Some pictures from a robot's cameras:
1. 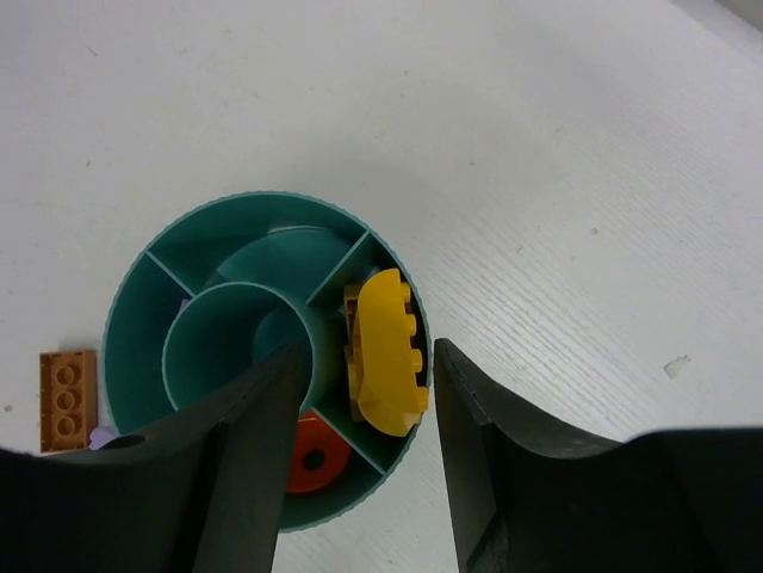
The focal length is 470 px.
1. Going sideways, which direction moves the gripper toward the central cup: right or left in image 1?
left
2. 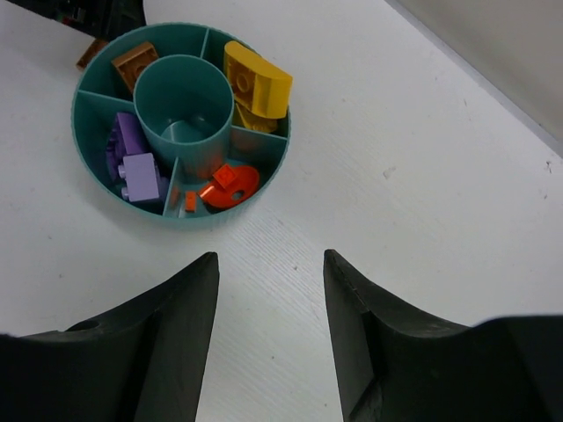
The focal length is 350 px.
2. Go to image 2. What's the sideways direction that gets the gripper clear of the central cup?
right
